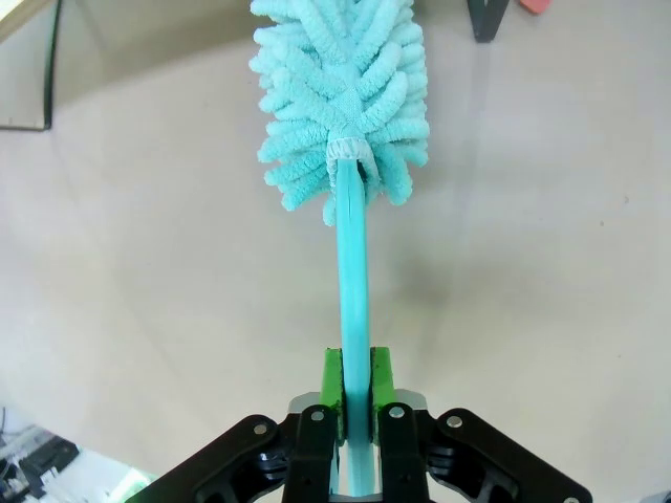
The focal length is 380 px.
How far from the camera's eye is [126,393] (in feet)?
1.093

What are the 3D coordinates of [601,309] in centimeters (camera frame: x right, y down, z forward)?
(18.8, 3.5, 21.8)

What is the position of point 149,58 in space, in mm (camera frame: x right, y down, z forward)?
(-151, -165, 252)

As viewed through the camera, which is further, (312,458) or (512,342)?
(512,342)

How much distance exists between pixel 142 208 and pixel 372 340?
21.0cm

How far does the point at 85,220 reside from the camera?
0.980 ft

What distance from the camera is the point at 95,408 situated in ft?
1.163

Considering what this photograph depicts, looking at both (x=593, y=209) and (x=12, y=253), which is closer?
(x=593, y=209)

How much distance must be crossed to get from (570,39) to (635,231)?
0.138m

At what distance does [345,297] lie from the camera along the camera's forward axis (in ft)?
0.398

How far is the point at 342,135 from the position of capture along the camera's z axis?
4.72 inches

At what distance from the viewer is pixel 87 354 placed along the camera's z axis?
0.336 meters

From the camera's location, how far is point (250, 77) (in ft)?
0.783

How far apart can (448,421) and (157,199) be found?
264 mm

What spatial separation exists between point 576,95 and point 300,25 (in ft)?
0.609

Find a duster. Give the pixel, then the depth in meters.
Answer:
[346, 95], 0.120 meters

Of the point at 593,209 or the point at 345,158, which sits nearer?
the point at 345,158

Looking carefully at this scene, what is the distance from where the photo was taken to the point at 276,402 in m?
0.290
